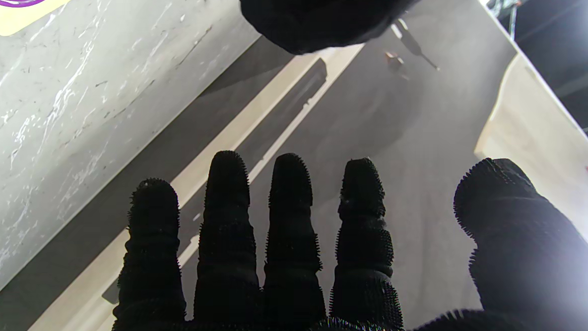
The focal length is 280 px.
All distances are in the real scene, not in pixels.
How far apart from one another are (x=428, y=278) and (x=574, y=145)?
94.8 centimetres

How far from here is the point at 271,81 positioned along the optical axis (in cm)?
56.9

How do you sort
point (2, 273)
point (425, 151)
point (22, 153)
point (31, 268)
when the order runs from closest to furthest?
point (22, 153) → point (2, 273) → point (31, 268) → point (425, 151)

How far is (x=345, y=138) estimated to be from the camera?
0.609 meters

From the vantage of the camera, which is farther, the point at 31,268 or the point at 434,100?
the point at 434,100

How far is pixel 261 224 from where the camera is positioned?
483 millimetres

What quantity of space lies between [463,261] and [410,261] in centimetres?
15.5

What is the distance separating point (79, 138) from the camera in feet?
0.871

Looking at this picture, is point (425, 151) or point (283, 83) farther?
point (425, 151)

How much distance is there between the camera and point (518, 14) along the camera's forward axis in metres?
3.544

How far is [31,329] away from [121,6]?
393 mm

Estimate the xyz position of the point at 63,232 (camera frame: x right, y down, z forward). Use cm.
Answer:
(-31.1, 9.1, 36.3)

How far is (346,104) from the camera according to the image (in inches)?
25.06

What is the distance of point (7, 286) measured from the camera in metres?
0.326

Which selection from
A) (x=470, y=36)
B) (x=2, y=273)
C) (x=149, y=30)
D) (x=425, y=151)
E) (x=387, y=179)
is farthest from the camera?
(x=470, y=36)

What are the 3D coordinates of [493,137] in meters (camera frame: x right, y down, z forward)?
(0.592, -0.082, 0.825)

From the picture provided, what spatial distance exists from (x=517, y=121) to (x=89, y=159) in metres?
1.146

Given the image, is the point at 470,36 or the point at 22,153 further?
the point at 470,36

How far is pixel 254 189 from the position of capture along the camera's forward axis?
0.495 metres

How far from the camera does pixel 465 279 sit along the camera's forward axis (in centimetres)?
62.6

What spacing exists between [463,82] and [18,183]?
1003 millimetres

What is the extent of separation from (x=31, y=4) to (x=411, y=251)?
65.8cm

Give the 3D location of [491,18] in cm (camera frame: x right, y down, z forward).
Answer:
(72.8, -54.4, 102.3)
